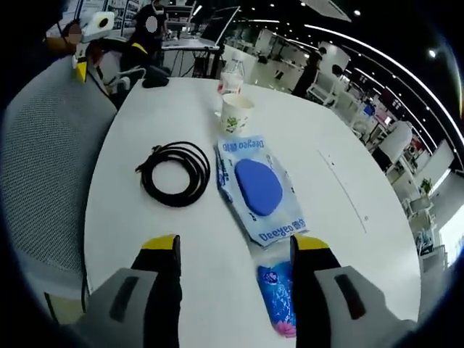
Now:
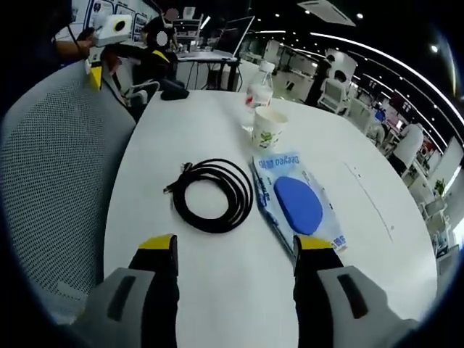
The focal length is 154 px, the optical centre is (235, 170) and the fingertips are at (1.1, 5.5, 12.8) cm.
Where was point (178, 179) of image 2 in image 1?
[147, 159]
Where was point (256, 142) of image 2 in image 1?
[223, 127]
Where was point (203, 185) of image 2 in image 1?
[169, 165]
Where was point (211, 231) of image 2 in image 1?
[172, 205]
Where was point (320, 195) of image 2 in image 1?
[281, 178]
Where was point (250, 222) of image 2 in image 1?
[207, 198]
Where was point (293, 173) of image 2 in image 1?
[257, 156]
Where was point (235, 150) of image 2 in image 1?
[203, 134]
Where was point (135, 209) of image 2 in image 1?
[112, 187]
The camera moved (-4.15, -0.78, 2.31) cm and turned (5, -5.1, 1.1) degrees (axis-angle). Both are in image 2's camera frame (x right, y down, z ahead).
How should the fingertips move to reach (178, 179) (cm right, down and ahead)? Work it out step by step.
Same point in image 1: (147, 159)
Lens distortion: too large to triangulate
Depth ≈ 21.8 cm
Right of the camera ≈ -8.4 cm
Down from the camera ≈ 1.3 cm
Offset = (right, down, depth) - fingertips = (-8.4, 1.3, 21.8) - (1.1, 5.5, 12.8) = (-9.5, -4.2, 9.0) cm
Between the fingers? no
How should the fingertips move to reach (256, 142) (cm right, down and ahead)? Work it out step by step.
Same point in image 1: (223, 127)
Lens distortion: small
Corrected for the turn = (223, 127) rotated by (-5, 5.1, -1.1) degrees = (236, 141)
Parallax in x = 236 - 256 = -20 px
Pixels from centre = 236 - 235 = 1 px
Depth = (focal length · move right - pixels from centre · move ahead) / parallax = (154 · (-4.15) - 1 · 2.31) / (-20) = (-639.1 - 2.31) / (-20) = -641.41 / (-20) = 32.1 cm
Right of the camera ≈ 4.5 cm
Down from the camera ≈ -6.0 cm
Offset = (right, down, depth) - fingertips = (4.5, -6.0, 32.1) - (1.1, 5.5, 12.8) = (3.4, -11.5, 19.3) cm
Between the fingers? no
